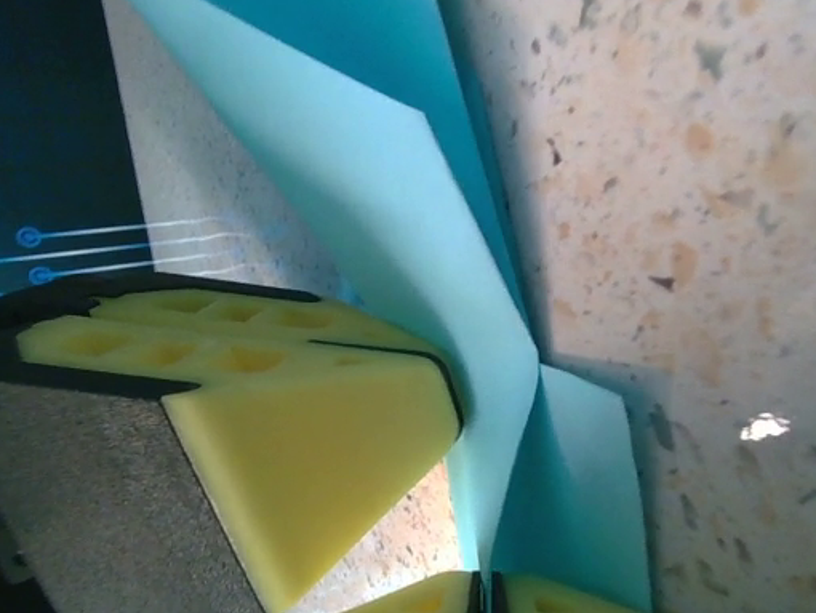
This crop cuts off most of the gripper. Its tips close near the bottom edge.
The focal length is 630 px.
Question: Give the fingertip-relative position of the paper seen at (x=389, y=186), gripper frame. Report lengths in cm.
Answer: 1.5 centimeters to the left / 5.6 centimeters up / 2.5 centimeters forward

